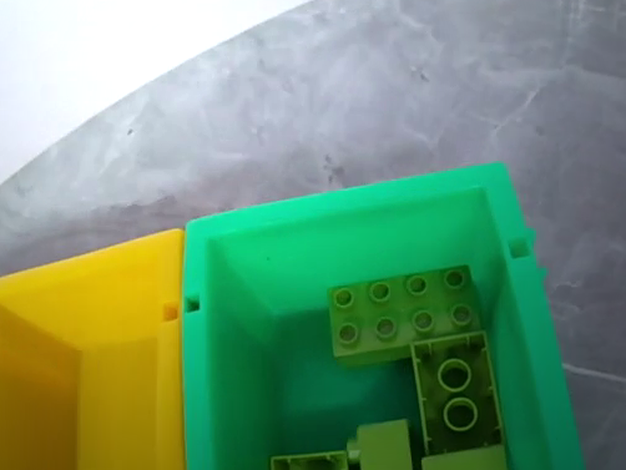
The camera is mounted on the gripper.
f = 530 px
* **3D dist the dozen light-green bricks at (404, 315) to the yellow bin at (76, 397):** 18.2 cm
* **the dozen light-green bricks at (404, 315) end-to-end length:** 6.2 cm
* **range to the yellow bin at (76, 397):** 25.7 cm
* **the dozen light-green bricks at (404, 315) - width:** 3.5 cm
